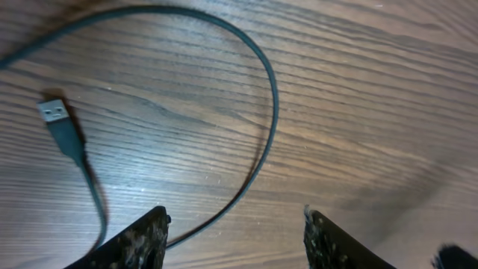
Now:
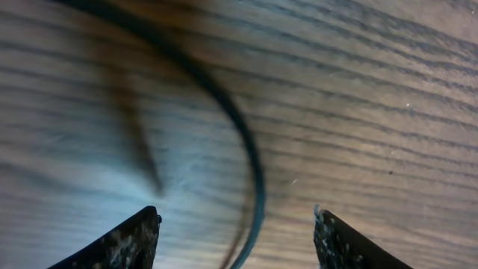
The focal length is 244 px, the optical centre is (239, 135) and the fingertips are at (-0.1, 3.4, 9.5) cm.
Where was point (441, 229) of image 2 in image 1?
[378, 144]
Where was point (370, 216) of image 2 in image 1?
[334, 133]
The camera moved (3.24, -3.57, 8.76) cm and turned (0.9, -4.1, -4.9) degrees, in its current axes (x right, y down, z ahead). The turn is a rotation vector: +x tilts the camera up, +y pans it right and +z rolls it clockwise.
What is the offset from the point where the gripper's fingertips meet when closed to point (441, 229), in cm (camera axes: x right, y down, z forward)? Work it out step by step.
In image 1: (378, 144)
Lens distortion: small
Corrected for the turn = (378, 144) rotated by (-0.9, 4.1, 4.9) degrees = (401, 161)
Shift in y = 161 − 229 = -68 px
Pixels from centre = 161 − 135 = 26 px
Depth = (focal length × move down − pixels from centre × move ahead) ÷ shift = (244 × (-3.57) − 26 × 8.76) ÷ (-68) = (-871.08 − 227.76) ÷ (-68) = -1098.84 ÷ (-68) = 16.2 cm
Right of the camera ≈ 13.6 cm
Down from the camera ≈ 6.4 cm
From the fingertips = (right, down, depth) − fingertips = (13.6, 6.4, 16.2) − (-0.1, 3.4, 9.5) = (13.7, 3.0, 6.7) cm
Between the fingers? no
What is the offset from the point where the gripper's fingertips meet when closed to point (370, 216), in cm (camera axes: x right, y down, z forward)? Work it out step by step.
In image 1: (334, 133)
Lens distortion: small
Corrected for the turn = (334, 133) rotated by (-0.9, 4.1, 4.9) degrees = (354, 146)
Shift in y = 146 − 216 = -70 px
Pixels from centre = 146 − 135 = 11 px
Depth = (focal length × move down − pixels from centre × move ahead) ÷ shift = (244 × (-3.57) − 11 × 8.76) ÷ (-70) = (-871.08 − 96.36) ÷ (-70) = -967.44 ÷ (-70) = 13.8 cm
Right of the camera = (x − centre x) × depth ÷ focal length = (370 − 239) × 13.8 ÷ 244 = 7.4 cm
Down from the camera = (y − centre y) × depth ÷ focal length = (216 − 135) × 13.8 ÷ 244 = 4.6 cm
From the fingertips = (right, down, depth) − fingertips = (7.4, 4.6, 13.8) − (-0.1, 3.4, 9.5) = (7.5, 1.2, 4.3) cm
Between the fingers? no
